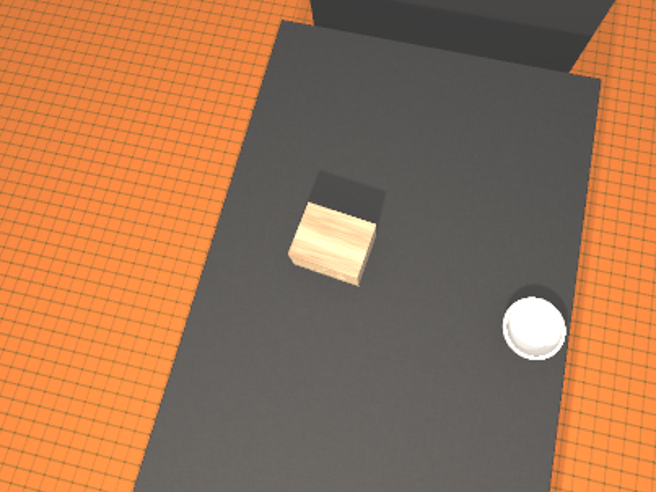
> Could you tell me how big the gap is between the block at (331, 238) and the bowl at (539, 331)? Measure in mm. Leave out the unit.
196
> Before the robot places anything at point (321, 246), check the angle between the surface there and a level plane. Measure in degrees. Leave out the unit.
0
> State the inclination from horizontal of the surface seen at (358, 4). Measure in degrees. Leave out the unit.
90
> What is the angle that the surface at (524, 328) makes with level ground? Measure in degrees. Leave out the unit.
0
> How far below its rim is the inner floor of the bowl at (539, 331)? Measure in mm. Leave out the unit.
17
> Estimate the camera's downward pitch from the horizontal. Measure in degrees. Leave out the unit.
75
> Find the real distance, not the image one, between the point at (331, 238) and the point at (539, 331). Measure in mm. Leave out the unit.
303
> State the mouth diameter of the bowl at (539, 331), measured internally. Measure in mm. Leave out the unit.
72
